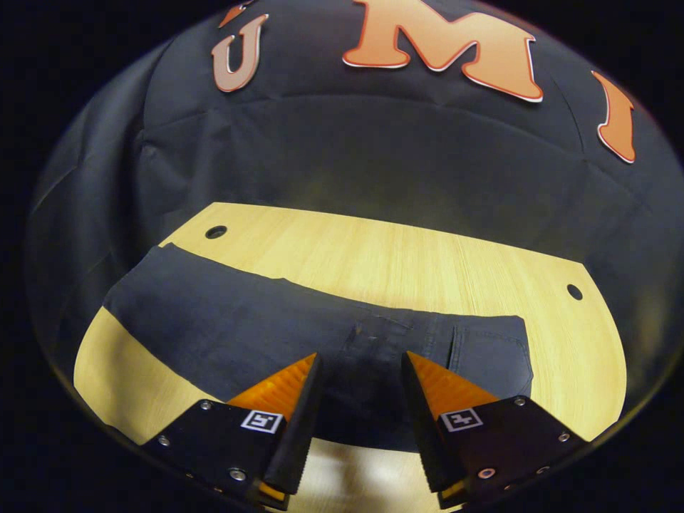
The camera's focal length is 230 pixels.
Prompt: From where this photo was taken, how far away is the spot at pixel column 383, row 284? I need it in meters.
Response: 0.376 m

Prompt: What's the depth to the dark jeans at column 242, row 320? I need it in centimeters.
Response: 28.8 cm

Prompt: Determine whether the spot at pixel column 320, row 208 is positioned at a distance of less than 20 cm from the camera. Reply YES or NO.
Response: NO

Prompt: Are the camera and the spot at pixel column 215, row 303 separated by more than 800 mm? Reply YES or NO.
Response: NO

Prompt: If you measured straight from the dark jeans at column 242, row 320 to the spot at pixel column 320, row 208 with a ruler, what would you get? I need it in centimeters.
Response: 37.9 cm

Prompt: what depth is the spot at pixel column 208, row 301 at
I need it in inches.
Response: 12.3 in

